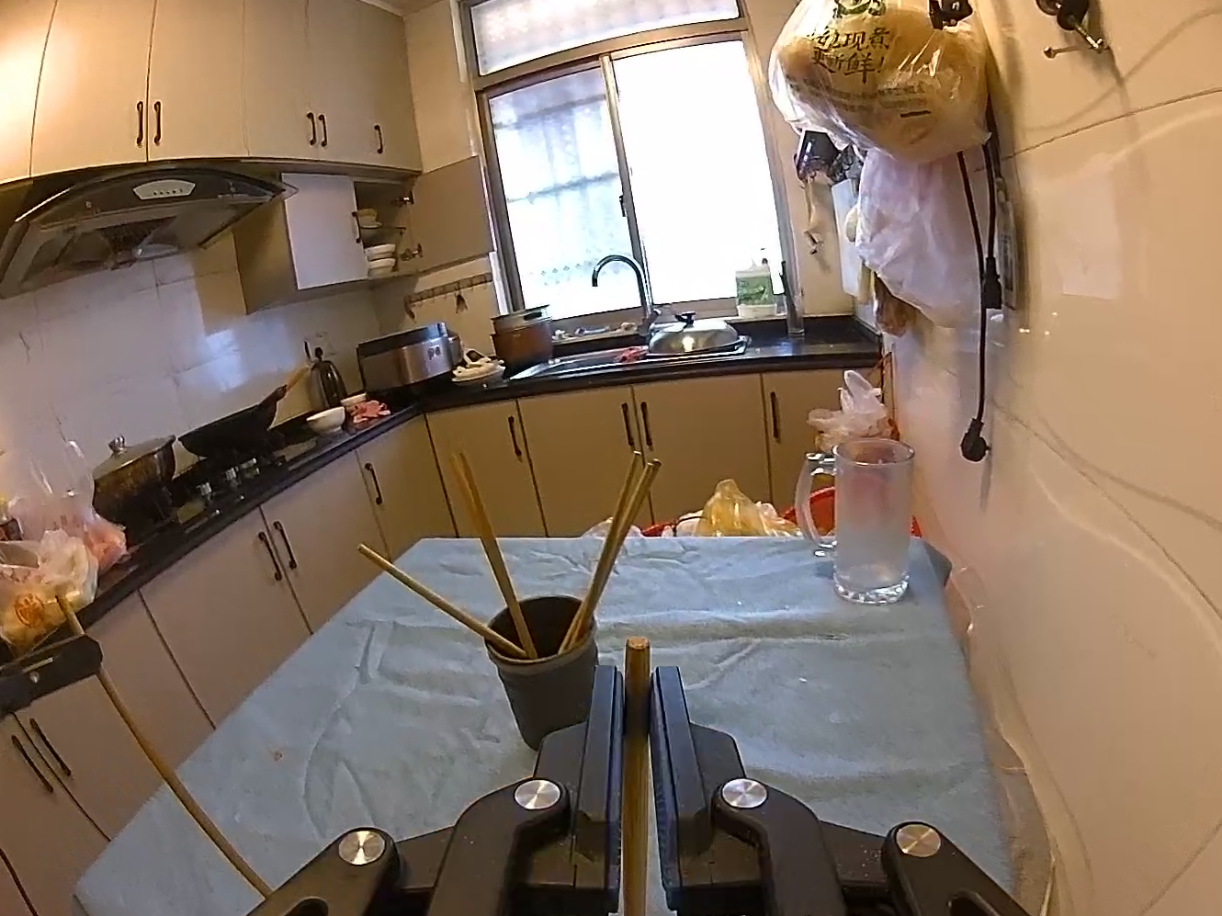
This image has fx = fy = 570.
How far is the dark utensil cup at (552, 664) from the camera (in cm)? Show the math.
Real size ≈ 7.2 cm
Edge pixels: (503, 684), (596, 647)
Apparent size = √((596 − 503)² + (684 − 647)²) = 100 px
Distance = focal length × real size ÷ apparent size = 570 × 7.2 ÷ 100 = 41.0 cm
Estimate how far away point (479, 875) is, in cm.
6.3
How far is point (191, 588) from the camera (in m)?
0.939
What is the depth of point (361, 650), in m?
0.575
